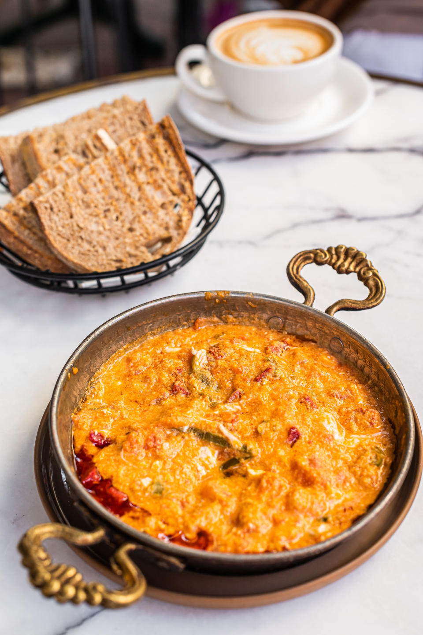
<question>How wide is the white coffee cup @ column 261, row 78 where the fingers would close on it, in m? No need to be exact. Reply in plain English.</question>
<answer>From the image, the width of the white coffee cup @ column 261, row 78 is estimated at 0.08 metres.</answer>
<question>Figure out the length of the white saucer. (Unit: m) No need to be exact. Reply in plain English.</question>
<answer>End to end, the white saucer spans about 0.14 metres.</answer>
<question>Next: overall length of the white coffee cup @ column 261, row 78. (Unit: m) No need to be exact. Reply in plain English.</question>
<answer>Taking its longest dimension, the white coffee cup @ column 261, row 78 measures about 0.12 metres.</answer>
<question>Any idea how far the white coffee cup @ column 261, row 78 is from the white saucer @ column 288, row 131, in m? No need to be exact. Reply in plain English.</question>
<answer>The segment joining the white coffee cup @ column 261, row 78 and the white saucer @ column 288, row 131 has a length of 0.05 metres.</answer>
